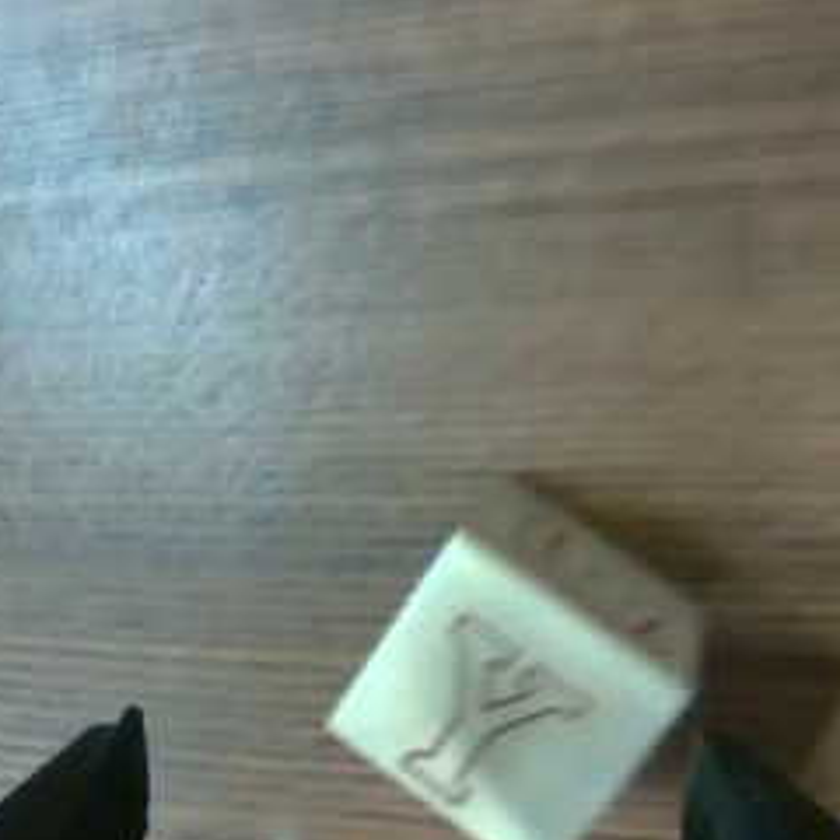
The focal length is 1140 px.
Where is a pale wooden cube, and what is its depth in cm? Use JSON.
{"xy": [519, 694], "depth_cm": 12.8}
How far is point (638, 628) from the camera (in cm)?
13.4
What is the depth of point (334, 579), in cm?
16.6
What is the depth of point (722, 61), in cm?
14.4
